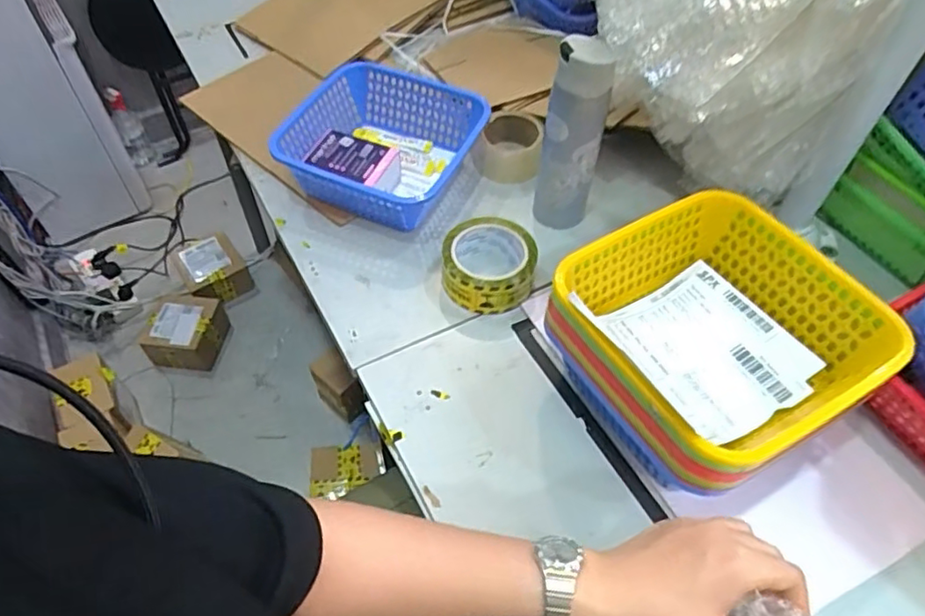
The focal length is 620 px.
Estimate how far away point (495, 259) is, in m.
0.677
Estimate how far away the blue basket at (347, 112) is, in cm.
79.6
